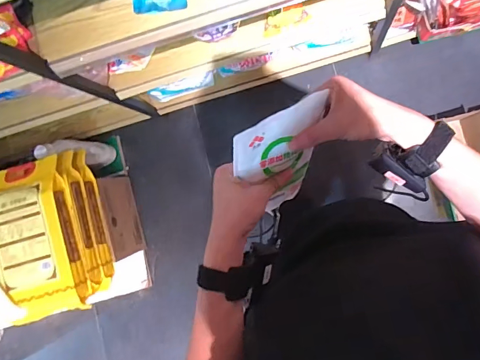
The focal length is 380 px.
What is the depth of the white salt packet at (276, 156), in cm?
49.0
